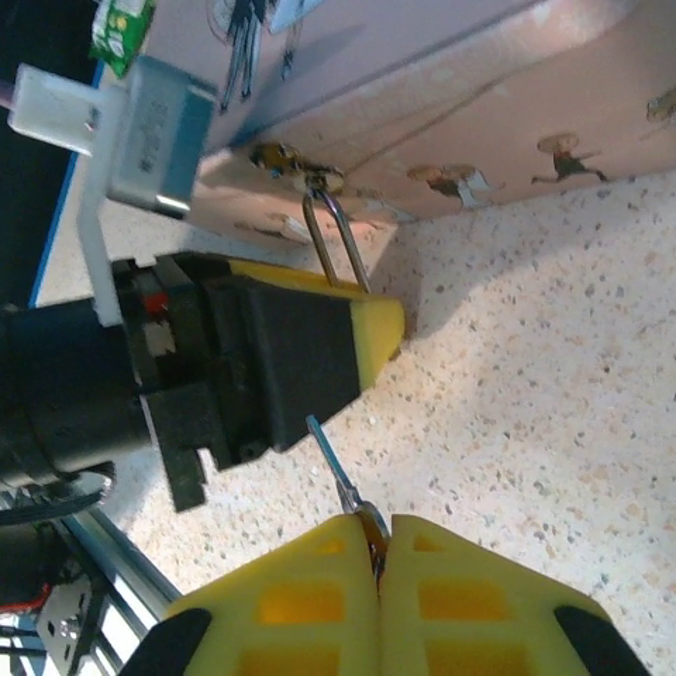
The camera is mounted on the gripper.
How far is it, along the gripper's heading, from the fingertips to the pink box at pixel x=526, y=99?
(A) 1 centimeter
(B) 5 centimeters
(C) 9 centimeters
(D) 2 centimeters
C
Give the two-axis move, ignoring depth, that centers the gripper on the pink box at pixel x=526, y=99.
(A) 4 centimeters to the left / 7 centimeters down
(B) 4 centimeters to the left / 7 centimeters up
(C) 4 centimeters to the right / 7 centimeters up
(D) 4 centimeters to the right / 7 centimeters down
C
